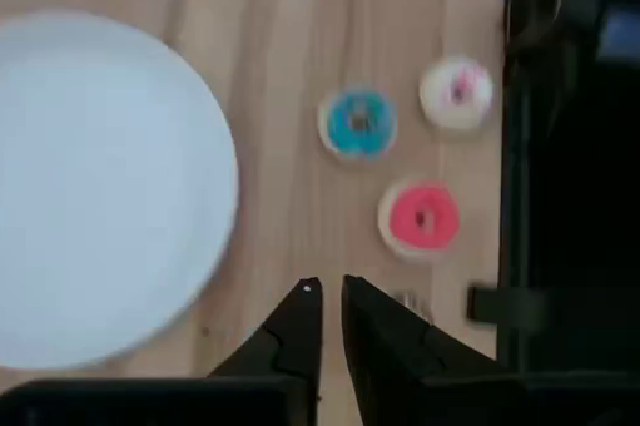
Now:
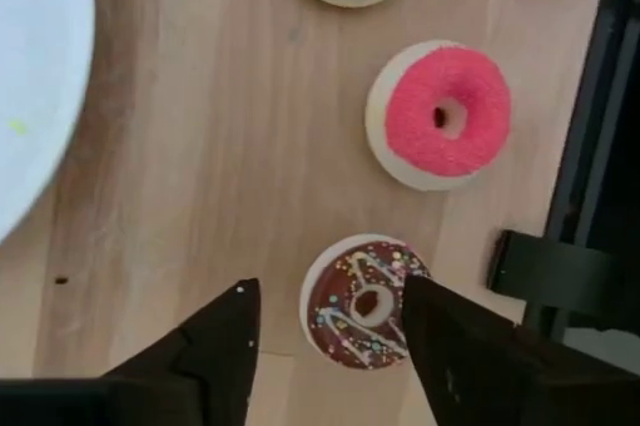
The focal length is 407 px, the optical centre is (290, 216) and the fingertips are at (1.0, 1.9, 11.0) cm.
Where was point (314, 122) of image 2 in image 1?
[348, 226]
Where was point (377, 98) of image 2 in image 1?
[383, 211]
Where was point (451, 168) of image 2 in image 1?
[431, 247]
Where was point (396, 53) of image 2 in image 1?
[390, 184]
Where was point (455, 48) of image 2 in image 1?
[421, 184]
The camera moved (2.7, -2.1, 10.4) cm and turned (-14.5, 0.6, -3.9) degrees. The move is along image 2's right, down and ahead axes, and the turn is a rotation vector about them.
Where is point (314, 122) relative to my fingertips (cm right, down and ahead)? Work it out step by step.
Match in image 1: (348, 226)
Lens distortion: small
Without the rotation = (348, 226) rotated by (14.5, -0.6, 3.9) degrees = (348, 125)
Parallax in x = 348 - 314 = 34 px
Pixels from centre = 348 - 290 = 58 px
Depth = (focal length * move right - pixels from centre * move ahead) / parallax = (407 * 2.7 - 58 * 10.4) / 34 = (1098.9 - 603.2) / 34 = 495.7 / 34 = 14.6 cm
Right of the camera = (x - centre x) * depth / focal length = (314 - 290) * 14.6 / 407 = 0.9 cm
Down from the camera = (y - centre y) * depth / focal length = (122 - 216) * 14.6 / 407 = -3.4 cm
Offset = (right, down, depth) - fingertips = (0.9, -3.4, 14.6) - (1.0, 1.9, 11.0) = (-0.1, -5.3, 3.6) cm
Between the fingers? no
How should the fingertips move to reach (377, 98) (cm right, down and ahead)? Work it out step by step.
Match in image 1: (383, 211)
Lens distortion: small, but the shift is too small to rely on once the turn is undone
Depth ≈ 14.0 cm
Right of the camera = (x - centre x) * depth / focal length = (377 - 290) * 14.0 / 407 = 3.0 cm
Down from the camera = (y - centre y) * depth / focal length = (98 - 216) * 14.0 / 407 = -4.1 cm
Offset = (right, down, depth) - fingertips = (3.0, -4.1, 14.0) - (1.0, 1.9, 11.0) = (2.0, -6.0, 3.0) cm
Between the fingers? no
